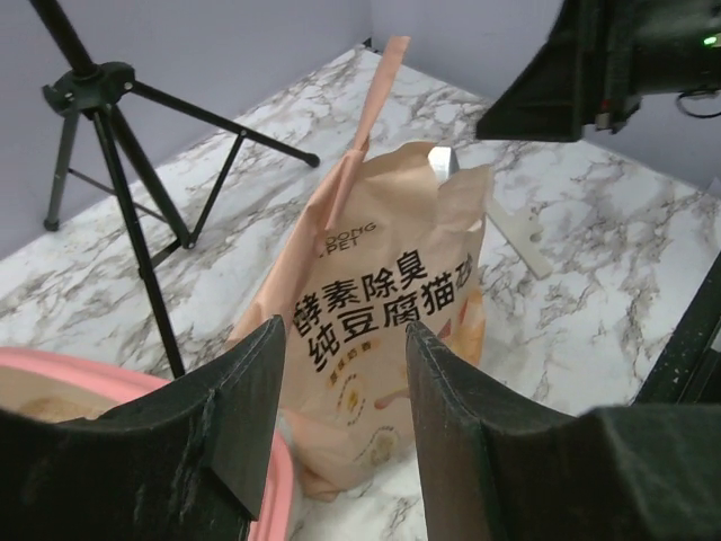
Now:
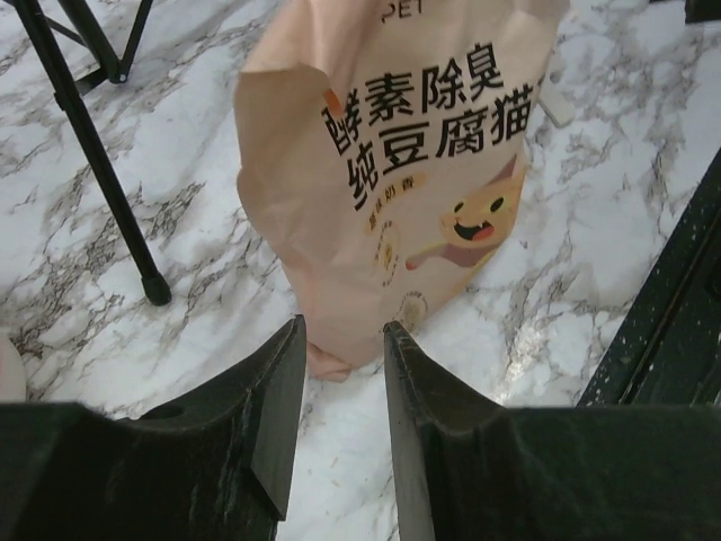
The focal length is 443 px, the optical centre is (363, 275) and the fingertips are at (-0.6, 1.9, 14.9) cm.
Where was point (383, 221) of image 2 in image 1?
[347, 375]
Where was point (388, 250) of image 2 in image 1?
[353, 396]
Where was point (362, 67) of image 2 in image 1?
[317, 280]
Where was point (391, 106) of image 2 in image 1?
[343, 299]
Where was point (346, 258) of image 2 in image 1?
[313, 406]
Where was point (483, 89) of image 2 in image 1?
[412, 280]
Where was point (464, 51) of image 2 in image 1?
[395, 259]
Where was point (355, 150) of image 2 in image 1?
[316, 331]
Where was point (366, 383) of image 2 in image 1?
[352, 505]
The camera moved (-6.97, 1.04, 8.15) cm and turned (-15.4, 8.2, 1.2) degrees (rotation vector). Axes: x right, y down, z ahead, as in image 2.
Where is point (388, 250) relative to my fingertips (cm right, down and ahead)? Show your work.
Match in image 1: (353, 396)
Lens distortion: small
Corrected for the turn = (353, 396) rotated by (15.4, -8.2, -1.2) degrees = (291, 275)
Shift in x = 291 - 388 = -97 px
Pixels from centre = 291 - 363 = -72 px
Depth = (focal length * move right - pixels from centre * move ahead) / shift = (443 * (-6.97) - (-72) * 8.15) / (-97) = (-3087.71 - (-586.8)) / (-97) = -2500.91 / (-97) = 25.8 cm
Right of the camera = (x - centre x) * depth / focal length = (388 - 363) * 25.8 / 443 = 1.5 cm
Down from the camera = (y - centre y) * depth / focal length = (250 - 275) * 25.8 / 443 = -1.5 cm
Offset = (right, down, depth) - fingertips = (1.5, -1.5, 25.8) - (-0.6, 1.9, 14.9) = (2.1, -3.4, 10.9) cm
Is that point where the fingertips would close? no
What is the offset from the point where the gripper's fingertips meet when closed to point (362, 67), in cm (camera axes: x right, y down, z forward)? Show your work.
Match in image 1: (317, 280)
Lens distortion: small
Corrected for the turn = (317, 280) rotated by (15.4, -8.2, -1.2) degrees = (247, 158)
Shift in x = 247 - 362 = -115 px
Pixels from centre = 247 - 363 = -116 px
Depth = (focal length * move right - pixels from centre * move ahead) / shift = (443 * (-6.97) - (-116) * 8.15) / (-115) = (-3087.71 - (-945.4)) / (-115) = -2142.31 / (-115) = 18.6 cm
Right of the camera = (x - centre x) * depth / focal length = (362 - 363) * 18.6 / 443 = 0.0 cm
Down from the camera = (y - centre y) * depth / focal length = (67 - 275) * 18.6 / 443 = -8.7 cm
Offset = (right, down, depth) - fingertips = (0.0, -8.7, 18.6) - (-0.6, 1.9, 14.9) = (0.6, -10.6, 3.7) cm
Is that point where the fingertips would close? no
